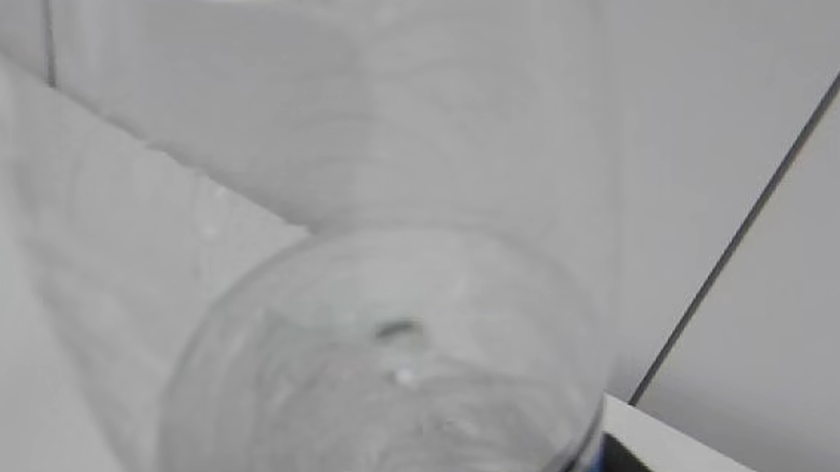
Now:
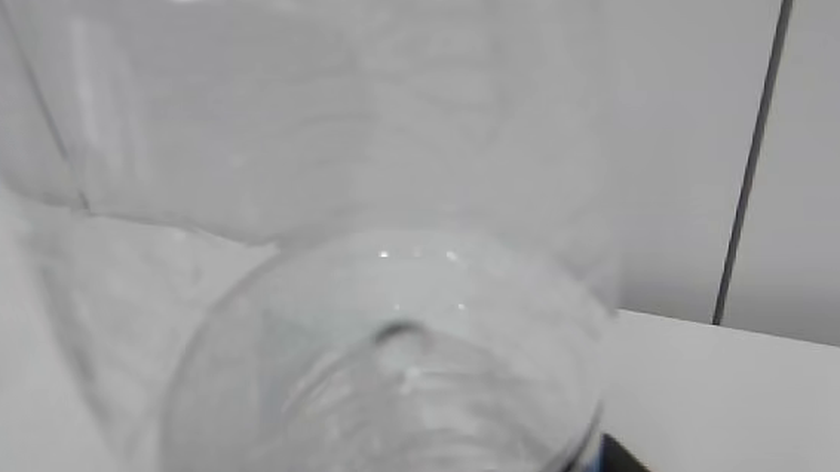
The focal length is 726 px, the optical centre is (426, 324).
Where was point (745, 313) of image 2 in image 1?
[655, 405]
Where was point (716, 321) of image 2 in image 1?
[627, 404]
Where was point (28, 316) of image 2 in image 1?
out of view
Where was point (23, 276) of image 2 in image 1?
out of view
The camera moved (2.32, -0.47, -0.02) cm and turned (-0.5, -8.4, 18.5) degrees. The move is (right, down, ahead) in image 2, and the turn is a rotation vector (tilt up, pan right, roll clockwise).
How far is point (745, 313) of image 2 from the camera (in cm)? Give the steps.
Same point in image 1: (655, 405)
Lens distortion: small
With the camera's turn undone = (655, 405) rotated by (0.5, 8.4, -18.5) degrees = (791, 304)
Parallax in x = 791 - 745 = 46 px
Pixels from centre = 791 - 426 = 365 px
Depth = (focal length * move right - pixels from centre * move ahead) / parallax = (726 * 2.32 - 365 * (-0.02)) / 46 = (1684.32 - (-7.3)) / 46 = 1691.62 / 46 = 36.8 cm
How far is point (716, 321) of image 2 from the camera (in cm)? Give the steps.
Same point in image 1: (627, 404)
Lens distortion: small
With the camera's turn undone = (627, 404) rotated by (0.5, 8.4, -18.5) degrees = (761, 313)
Parallax in x = 761 - 716 = 45 px
Pixels from centre = 761 - 426 = 335 px
Depth = (focal length * move right - pixels from centre * move ahead) / parallax = (726 * 2.32 - 335 * (-0.02)) / 45 = (1684.32 - (-6.7)) / 45 = 1691.02 / 45 = 37.6 cm
